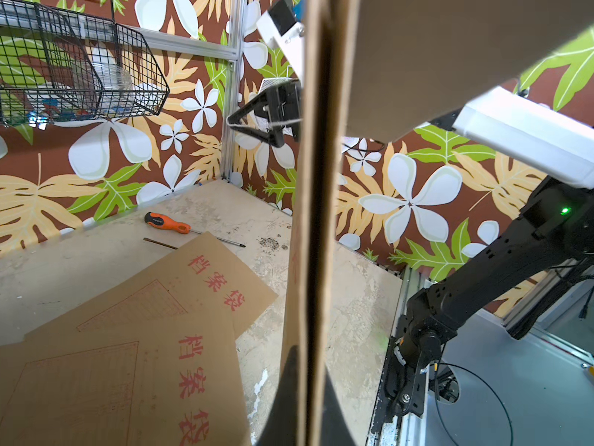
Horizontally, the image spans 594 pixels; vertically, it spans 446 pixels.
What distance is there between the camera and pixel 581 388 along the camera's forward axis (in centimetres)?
55.5

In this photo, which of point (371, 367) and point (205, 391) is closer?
point (205, 391)

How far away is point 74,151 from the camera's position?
1.811 feet

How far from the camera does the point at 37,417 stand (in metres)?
0.334

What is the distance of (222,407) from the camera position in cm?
38.3

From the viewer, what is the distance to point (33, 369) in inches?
14.65

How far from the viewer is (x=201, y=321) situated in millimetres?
479

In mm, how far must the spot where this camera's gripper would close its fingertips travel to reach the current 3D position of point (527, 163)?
341

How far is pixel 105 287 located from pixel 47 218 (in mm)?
221

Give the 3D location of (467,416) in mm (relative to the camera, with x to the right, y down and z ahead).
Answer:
(318, 336, 455)

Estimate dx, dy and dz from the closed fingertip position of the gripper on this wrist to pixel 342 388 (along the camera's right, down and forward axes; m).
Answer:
(0.078, 0.228, 0.352)

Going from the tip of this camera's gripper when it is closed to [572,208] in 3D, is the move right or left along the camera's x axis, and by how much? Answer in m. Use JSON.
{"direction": "right", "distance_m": 0.325}

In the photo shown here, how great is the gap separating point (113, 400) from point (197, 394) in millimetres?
109

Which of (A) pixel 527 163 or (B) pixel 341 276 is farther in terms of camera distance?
(B) pixel 341 276

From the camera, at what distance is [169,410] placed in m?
0.366

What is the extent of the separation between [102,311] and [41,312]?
0.285ft

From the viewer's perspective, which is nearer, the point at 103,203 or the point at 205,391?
the point at 205,391

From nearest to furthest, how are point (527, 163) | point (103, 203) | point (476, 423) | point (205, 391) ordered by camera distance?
point (527, 163) < point (205, 391) < point (476, 423) < point (103, 203)

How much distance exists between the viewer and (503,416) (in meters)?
0.471

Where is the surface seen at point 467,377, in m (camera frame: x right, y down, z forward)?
(0.362, 0.307, 0.518)

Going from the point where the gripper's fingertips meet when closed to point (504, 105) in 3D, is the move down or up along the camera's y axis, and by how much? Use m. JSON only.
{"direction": "up", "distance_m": 0.168}

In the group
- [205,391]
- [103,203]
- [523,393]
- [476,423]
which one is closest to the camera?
[205,391]

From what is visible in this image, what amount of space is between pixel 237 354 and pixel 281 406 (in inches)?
17.12

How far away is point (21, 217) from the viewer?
0.525 metres

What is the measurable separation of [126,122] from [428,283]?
904 mm

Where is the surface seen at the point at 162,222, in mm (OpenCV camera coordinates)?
(-337, -2, 643)

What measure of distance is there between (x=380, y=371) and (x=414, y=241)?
0.375 m
